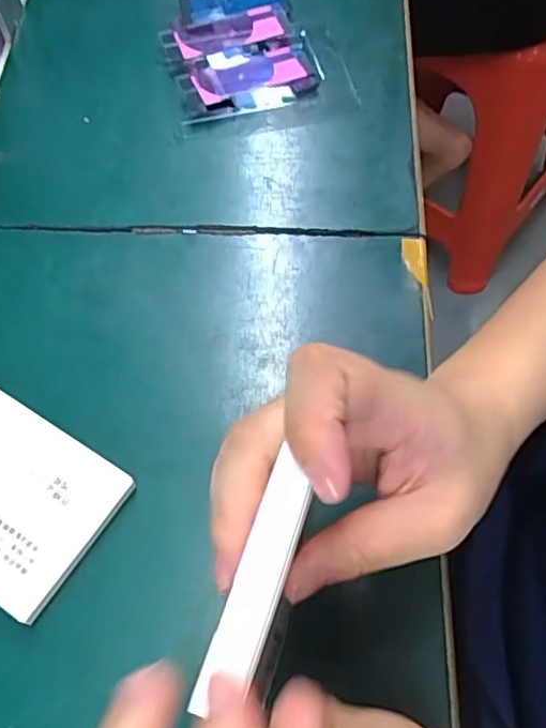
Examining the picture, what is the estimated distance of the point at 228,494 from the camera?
0.196 metres

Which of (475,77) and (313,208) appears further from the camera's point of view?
(475,77)

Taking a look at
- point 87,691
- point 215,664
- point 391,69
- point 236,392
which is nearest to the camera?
point 215,664

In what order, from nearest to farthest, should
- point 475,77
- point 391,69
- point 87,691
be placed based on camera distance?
point 87,691
point 391,69
point 475,77

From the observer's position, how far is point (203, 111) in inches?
17.04

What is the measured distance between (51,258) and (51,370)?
0.082 m

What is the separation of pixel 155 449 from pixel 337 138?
0.801ft

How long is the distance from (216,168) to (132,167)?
5.7cm

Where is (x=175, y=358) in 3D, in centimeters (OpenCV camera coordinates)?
(-5.7, -0.3, 35.7)

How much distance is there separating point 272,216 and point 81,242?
4.76 inches

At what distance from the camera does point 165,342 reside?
360mm

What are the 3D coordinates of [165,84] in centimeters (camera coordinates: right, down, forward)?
(-7.7, -19.8, 45.0)

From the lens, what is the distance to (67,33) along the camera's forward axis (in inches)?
19.40

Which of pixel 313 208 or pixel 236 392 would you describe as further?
pixel 313 208

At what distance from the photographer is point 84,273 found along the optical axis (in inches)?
15.01

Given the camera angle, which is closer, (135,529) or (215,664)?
(215,664)

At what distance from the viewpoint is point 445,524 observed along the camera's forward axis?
0.214m

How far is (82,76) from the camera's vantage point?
1.532 ft

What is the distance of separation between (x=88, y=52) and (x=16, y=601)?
0.397 metres

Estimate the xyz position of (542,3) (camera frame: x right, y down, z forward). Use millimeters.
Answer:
(322, -433, 781)

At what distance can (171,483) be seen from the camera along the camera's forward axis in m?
0.322

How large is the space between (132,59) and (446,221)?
29.73 inches

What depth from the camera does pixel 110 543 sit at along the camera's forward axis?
11.97 inches
